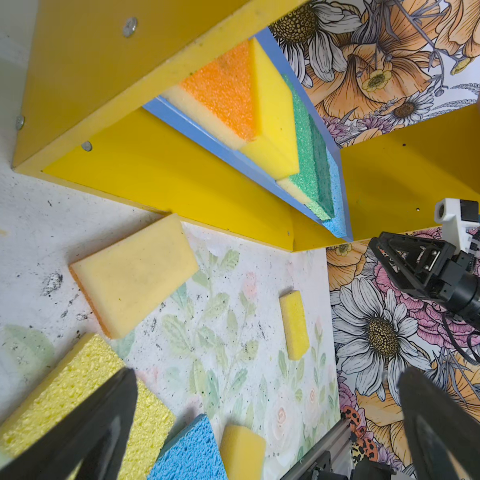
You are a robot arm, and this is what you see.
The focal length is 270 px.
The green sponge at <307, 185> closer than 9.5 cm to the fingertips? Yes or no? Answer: No
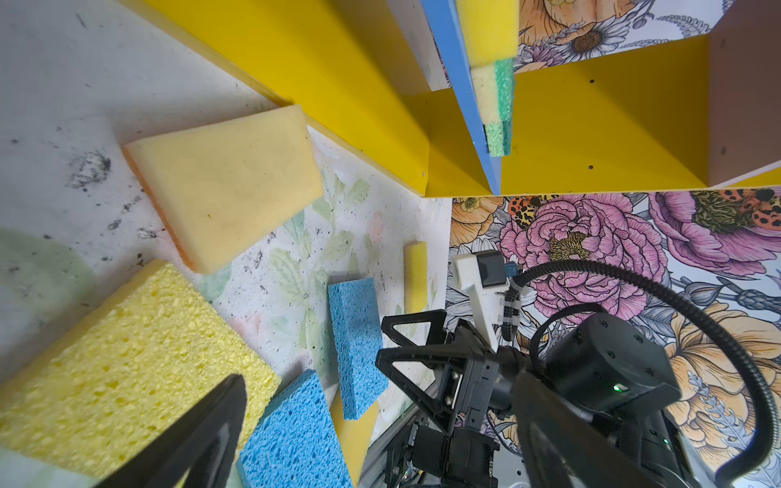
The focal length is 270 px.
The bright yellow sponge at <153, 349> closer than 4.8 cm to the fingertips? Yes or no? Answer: No
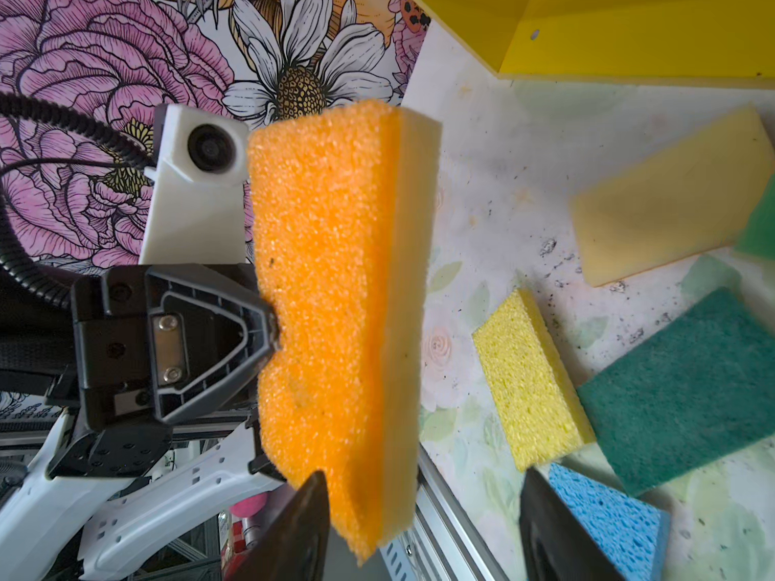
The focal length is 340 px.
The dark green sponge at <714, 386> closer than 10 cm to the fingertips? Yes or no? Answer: No
